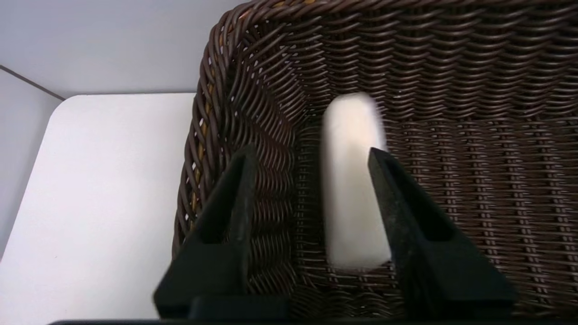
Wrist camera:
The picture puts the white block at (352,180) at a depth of eighteen centimetres.
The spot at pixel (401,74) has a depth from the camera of nineteen centimetres.
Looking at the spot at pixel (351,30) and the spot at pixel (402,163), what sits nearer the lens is the spot at pixel (351,30).
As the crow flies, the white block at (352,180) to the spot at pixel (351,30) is nine centimetres.
